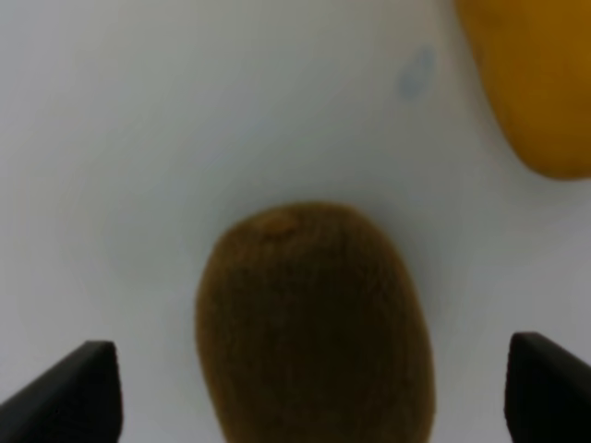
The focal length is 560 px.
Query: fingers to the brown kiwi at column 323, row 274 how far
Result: 3.4 centimeters
